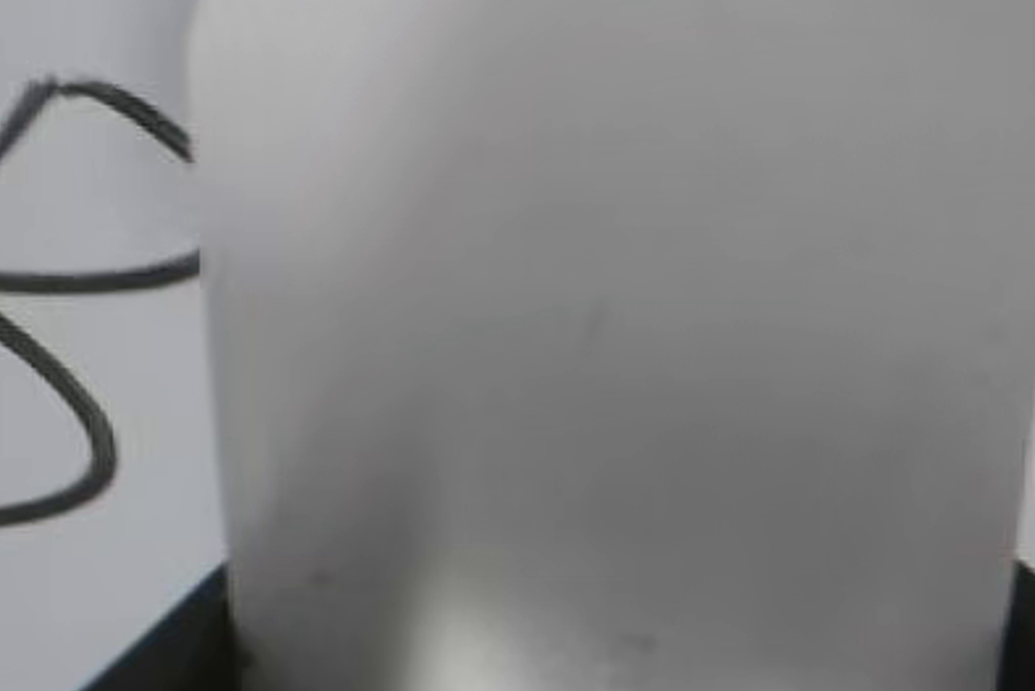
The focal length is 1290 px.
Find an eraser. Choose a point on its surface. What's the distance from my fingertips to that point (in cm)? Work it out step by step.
Where the fingertips would meet: at (613, 637), depth ≈ 12.1 cm
Eraser: at (621, 308), depth ≈ 9.5 cm
Ahead = object depth − fingertip depth = 9.5 − 12.1 = -2.6 cm
Right of the fingertips ≈ 0.1 cm
Down from the fingertips ≈ -3.0 cm
Straight-line distance = √(ahead² + right² + down²) = √((-2.6)² + 0.1² + (-3.0)²) = 4.0 cm
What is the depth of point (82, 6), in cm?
17.2
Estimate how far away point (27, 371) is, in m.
0.196
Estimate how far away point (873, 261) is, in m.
0.094
